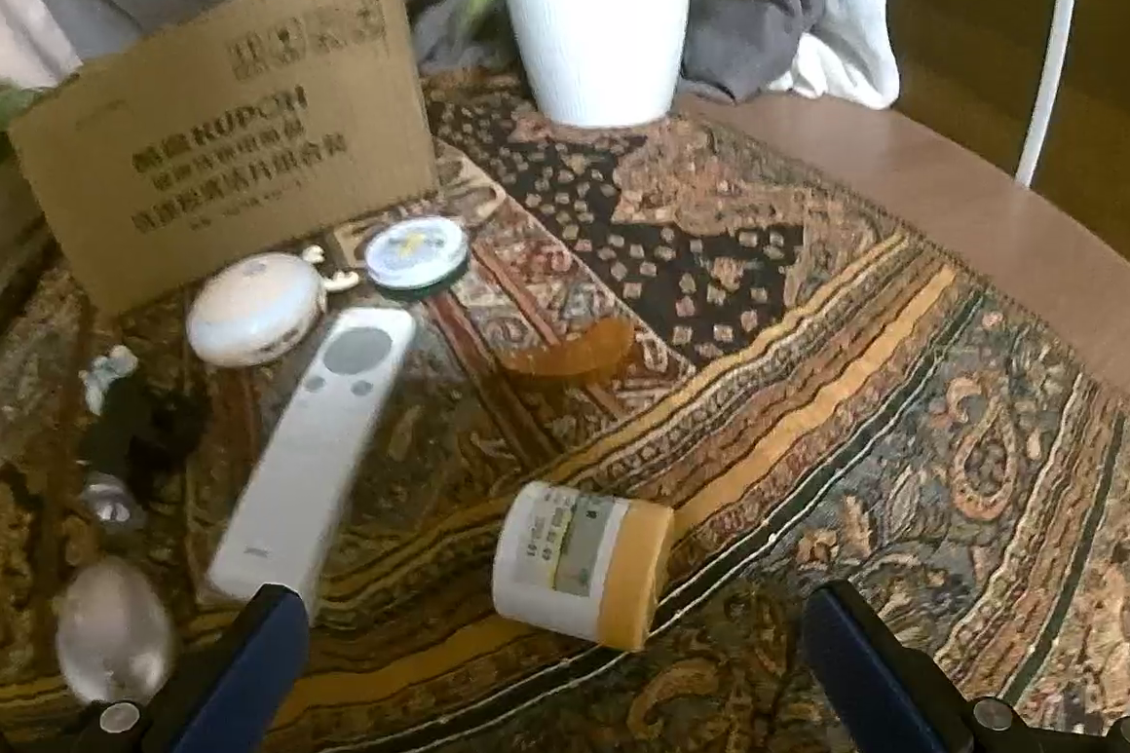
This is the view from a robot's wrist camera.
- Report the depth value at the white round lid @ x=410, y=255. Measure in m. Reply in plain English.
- The camera is separated from the white round lid @ x=410, y=255 by 0.271 m.
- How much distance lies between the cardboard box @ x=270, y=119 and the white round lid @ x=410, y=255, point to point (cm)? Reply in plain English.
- The straight-line distance between the cardboard box @ x=270, y=119 and the white round lid @ x=410, y=255 is 11.7 cm.
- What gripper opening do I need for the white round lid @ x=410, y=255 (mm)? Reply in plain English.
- The real-world width of the white round lid @ x=410, y=255 is close to 50 mm.
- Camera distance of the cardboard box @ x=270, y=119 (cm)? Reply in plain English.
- The cardboard box @ x=270, y=119 is at a depth of 26.5 cm.
